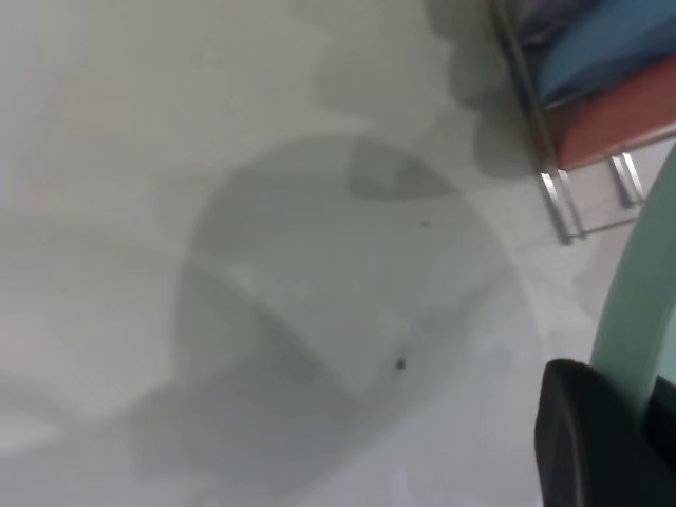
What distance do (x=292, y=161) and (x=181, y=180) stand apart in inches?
1.86

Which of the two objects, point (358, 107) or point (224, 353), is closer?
point (224, 353)

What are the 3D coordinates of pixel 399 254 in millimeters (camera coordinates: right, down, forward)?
(23, -3, 270)

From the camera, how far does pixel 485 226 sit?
1.017 feet

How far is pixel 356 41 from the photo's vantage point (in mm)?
281

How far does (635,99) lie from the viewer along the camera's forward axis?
266 mm

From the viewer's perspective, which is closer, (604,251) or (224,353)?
(224,353)

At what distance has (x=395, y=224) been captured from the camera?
27.3 centimetres

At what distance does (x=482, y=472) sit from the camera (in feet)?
0.91

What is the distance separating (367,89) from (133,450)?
0.17 meters

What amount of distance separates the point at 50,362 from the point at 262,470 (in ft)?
0.25

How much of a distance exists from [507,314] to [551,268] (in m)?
0.05

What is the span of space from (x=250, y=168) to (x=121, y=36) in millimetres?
59

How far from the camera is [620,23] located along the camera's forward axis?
10.08 inches

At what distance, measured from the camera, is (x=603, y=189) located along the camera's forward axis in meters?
0.39

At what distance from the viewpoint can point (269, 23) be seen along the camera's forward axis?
0.25m

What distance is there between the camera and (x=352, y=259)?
253 millimetres

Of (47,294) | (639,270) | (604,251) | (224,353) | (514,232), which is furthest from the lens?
(604,251)

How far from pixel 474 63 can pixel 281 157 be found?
141mm

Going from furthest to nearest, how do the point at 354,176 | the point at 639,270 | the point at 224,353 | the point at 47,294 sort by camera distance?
the point at 354,176
the point at 224,353
the point at 47,294
the point at 639,270

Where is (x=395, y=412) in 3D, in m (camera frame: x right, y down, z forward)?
(0.020, 0.059, 0.253)

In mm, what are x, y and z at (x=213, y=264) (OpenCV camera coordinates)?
(-44, 1, 215)

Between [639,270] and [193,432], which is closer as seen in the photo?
[639,270]
